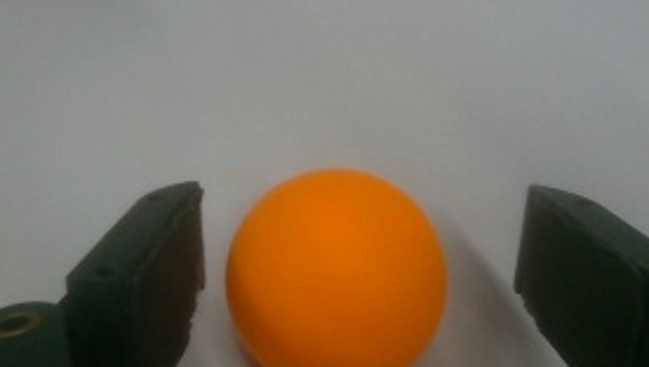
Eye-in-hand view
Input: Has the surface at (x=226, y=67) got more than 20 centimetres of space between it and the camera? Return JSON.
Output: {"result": false}
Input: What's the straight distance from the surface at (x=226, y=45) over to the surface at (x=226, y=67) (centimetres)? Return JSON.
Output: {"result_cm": 0.9}
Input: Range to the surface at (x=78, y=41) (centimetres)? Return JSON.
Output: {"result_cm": 16.0}
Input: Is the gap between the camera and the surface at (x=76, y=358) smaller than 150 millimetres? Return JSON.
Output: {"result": true}
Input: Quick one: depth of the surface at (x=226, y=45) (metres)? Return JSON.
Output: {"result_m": 0.158}
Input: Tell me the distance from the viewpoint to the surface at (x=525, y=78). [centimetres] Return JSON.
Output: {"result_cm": 15.1}
